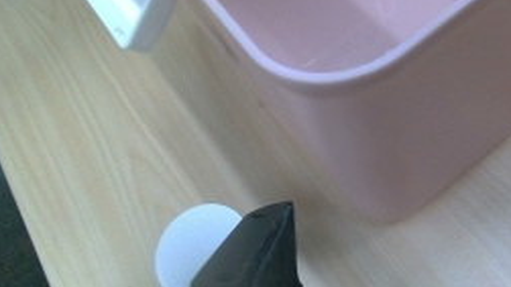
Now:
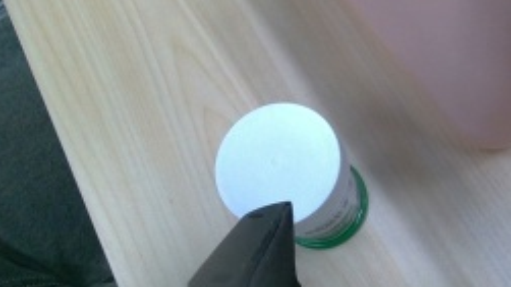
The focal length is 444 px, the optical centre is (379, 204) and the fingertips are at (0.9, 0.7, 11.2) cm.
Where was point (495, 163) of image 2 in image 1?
[396, 231]
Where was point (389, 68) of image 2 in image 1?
[307, 160]
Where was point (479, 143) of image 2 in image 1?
[382, 216]
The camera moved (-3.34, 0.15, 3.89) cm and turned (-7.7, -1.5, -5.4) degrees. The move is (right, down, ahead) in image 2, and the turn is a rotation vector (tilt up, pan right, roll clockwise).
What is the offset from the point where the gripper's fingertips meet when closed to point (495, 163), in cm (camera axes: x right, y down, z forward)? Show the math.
Match in image 1: (396, 231)
Lens distortion: small
With the camera's turn undone = (396, 231) rotated by (7.7, 1.5, 5.4) degrees = (408, 173)
Disparity in x = 408 - 495 = -87 px
Pixels from centre = 408 - 379 = 29 px
Depth = (focal length * move right - pixels from centre * move ahead) / disparity = (444 * (-3.34) - 29 * 3.89) / (-87) = (-1482.96 - 112.81) / (-87) = -1595.77 / (-87) = 18.3 cm
Right of the camera = (x - centre x) * depth / focal length = (495 - 379) * 18.3 / 444 = 4.8 cm
Down from the camera = (y - centre y) * depth / focal length = (163 - 204) * 18.3 / 444 = -1.7 cm
From the fingertips = (right, down, depth) - fingertips = (4.8, -1.7, 18.3) - (0.9, 0.7, 11.2) = (3.9, -2.4, 7.1) cm
Would the fingertips close on that exact spot? no
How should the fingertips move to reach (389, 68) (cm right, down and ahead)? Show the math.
Match in image 1: (307, 160)
Lens distortion: small
With the camera's turn undone = (307, 160) rotated by (7.7, 1.5, 5.4) degrees = (325, 93)
Disparity in x = 325 - 389 = -64 px
Pixels from centre = 325 - 379 = -54 px
Depth = (focal length * move right - pixels from centre * move ahead) / disparity = (444 * (-3.34) - (-54) * 3.89) / (-64) = (-1482.96 - (-210.06)) / (-64) = -1272.9 / (-64) = 19.9 cm
Right of the camera = (x - centre x) * depth / focal length = (389 - 379) * 19.9 / 444 = 0.4 cm
Down from the camera = (y - centre y) * depth / focal length = (68 - 204) * 19.9 / 444 = -6.1 cm
From the fingertips = (right, down, depth) - fingertips = (0.4, -6.1, 19.9) - (0.9, 0.7, 11.2) = (-0.5, -6.8, 8.7) cm
Would the fingertips close on that exact spot? no
